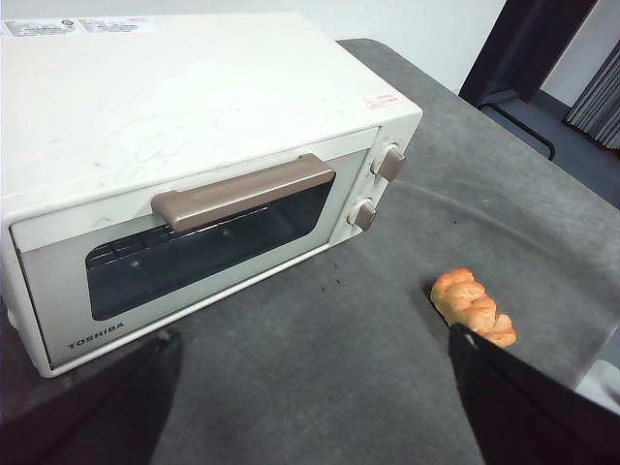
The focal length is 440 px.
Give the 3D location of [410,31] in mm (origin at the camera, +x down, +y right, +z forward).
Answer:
(-550, 253, 1205)

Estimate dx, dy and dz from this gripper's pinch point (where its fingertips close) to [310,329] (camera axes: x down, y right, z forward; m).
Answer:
(0.072, -0.008, 0.339)

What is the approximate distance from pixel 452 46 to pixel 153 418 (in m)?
1.499

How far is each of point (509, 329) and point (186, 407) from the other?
1.127 ft

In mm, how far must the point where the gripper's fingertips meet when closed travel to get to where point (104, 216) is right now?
186

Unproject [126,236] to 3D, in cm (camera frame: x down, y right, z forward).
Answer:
(0.3, -12.2, 28.3)

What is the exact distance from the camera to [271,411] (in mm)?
392

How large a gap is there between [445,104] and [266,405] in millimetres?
777

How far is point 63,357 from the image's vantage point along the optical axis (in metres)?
0.334

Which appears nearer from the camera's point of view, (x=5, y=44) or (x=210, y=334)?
(x=5, y=44)

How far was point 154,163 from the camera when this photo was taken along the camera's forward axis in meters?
0.269

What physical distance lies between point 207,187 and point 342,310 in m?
0.258

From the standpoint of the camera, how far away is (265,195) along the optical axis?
0.300 metres

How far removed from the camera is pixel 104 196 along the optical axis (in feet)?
0.807

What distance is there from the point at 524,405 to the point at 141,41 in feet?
1.257

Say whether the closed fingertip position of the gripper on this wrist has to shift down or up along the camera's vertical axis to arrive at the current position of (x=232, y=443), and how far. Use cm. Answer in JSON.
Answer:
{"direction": "down", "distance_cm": 14.4}

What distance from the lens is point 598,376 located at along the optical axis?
53.3 cm

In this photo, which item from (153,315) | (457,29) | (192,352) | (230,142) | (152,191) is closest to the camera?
(152,191)

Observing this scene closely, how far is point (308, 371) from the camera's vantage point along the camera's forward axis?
0.430m

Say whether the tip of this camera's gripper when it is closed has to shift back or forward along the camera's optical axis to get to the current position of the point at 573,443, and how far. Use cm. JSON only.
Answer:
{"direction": "back", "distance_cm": 5.4}

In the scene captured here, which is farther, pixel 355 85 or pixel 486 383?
pixel 355 85

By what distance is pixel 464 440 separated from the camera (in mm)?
426

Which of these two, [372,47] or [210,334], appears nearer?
[210,334]

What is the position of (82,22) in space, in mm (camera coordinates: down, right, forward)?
(-170, -189, 356)

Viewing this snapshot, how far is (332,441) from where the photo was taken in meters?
0.389

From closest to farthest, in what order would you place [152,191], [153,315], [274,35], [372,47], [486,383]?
[486,383]
[152,191]
[153,315]
[274,35]
[372,47]

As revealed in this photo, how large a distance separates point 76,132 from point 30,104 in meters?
0.038
